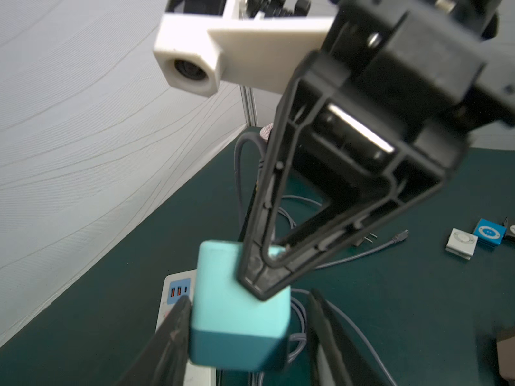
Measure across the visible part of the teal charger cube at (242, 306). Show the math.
Actual size ≈ 3.8 cm
Edge pixels: (193, 302), (290, 310)
Size in the image = sqrt((290 - 193)^2 + (310 - 302)^2) = 97 px
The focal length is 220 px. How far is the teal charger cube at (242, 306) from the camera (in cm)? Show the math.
Depth = focal length * actual size / size in the image = 220 * 3.8 / 97 = 8.6 cm
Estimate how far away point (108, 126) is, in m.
0.435
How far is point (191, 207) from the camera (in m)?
0.519
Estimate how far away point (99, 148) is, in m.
0.429
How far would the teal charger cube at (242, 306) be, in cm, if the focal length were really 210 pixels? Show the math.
Depth = focal length * actual size / size in the image = 210 * 3.8 / 97 = 8.2 cm
